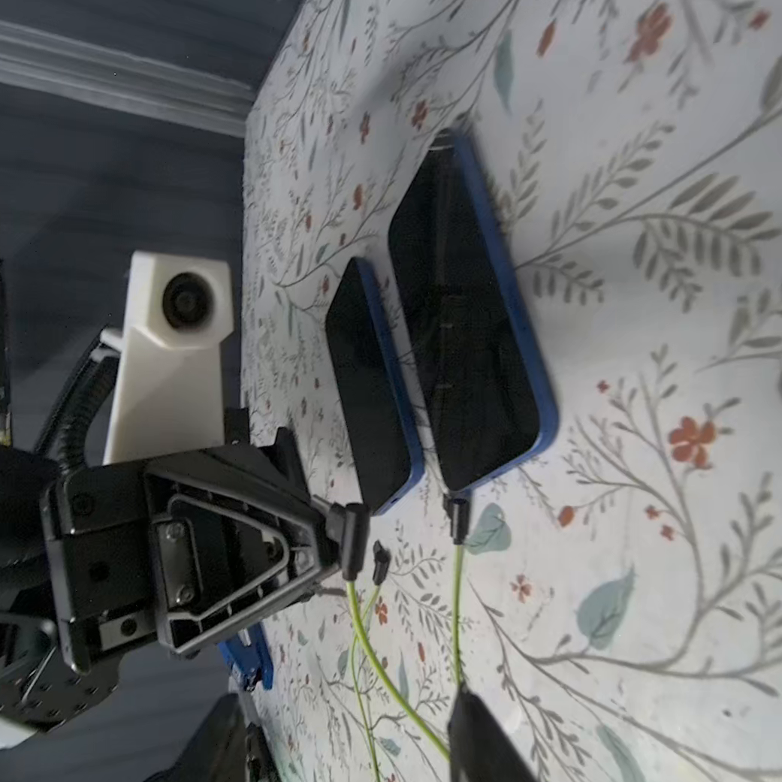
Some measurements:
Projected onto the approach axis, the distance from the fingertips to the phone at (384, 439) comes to 8 inches.
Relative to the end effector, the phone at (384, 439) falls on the right.
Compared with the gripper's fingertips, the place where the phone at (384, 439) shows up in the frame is higher.
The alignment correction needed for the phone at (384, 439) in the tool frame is 1 inch to the right and 2 inches down.
